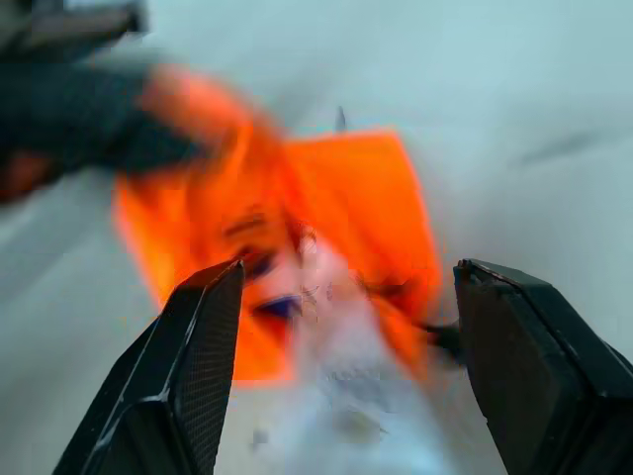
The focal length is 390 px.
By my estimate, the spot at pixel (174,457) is 6.2 centimeters from the camera.
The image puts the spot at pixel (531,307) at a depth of 7.0 centimeters.
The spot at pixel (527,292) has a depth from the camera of 7.3 centimeters.
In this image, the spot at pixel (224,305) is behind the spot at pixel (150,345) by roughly 2.0 centimeters.
